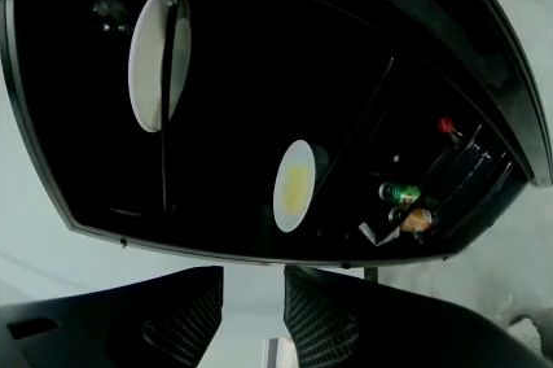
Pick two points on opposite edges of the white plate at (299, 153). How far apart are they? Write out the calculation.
Actual size ≈ 15.0 cm
Opposite edges: (285, 232), (303, 142)
Apparent size = √((303 - 285)² + (232 - 142)²) = 92 px
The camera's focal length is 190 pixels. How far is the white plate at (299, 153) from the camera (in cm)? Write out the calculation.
Depth = focal length × actual size / apparent size = 190 × 15.0 / 92 = 31.0 cm
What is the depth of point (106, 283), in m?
0.521
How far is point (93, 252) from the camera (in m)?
0.546
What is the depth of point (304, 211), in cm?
26.3
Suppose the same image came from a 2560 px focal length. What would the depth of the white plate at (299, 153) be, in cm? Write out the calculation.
Depth = focal length × actual size / apparent size = 2560 × 15.0 / 92 = 417.4 cm
